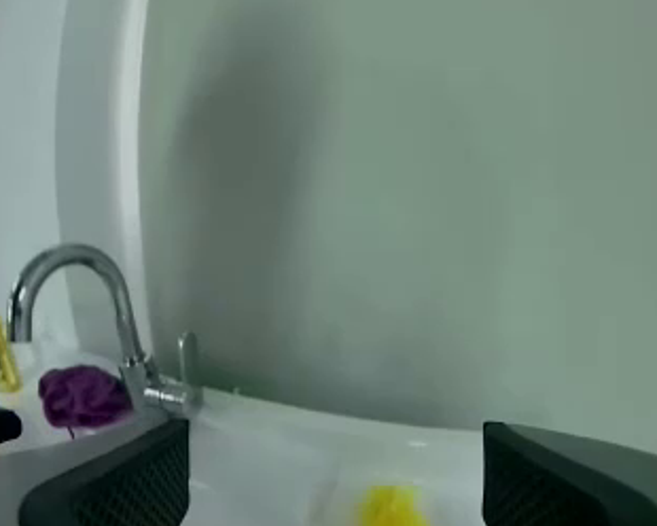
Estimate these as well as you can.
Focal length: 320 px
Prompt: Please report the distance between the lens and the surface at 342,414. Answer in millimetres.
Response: 487 millimetres or so.

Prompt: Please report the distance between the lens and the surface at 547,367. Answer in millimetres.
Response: 369 millimetres or so.

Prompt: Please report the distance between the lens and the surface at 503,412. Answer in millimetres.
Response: 399 millimetres or so.

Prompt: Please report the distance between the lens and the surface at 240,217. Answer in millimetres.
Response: 494 millimetres or so.

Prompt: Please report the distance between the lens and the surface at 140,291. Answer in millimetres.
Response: 610 millimetres or so.

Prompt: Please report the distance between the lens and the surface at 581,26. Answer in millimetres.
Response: 280 millimetres or so.

